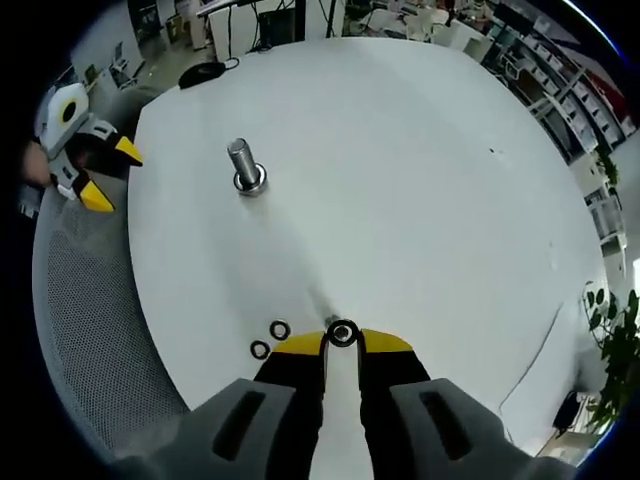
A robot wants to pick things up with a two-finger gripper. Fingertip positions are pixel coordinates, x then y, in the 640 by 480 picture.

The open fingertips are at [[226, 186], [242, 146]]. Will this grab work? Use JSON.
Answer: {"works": true}

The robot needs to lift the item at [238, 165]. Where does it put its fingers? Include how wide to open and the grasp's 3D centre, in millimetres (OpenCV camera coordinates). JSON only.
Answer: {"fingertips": [[225, 167], [267, 163]], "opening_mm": 44, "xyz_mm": [-85, -71, 182]}

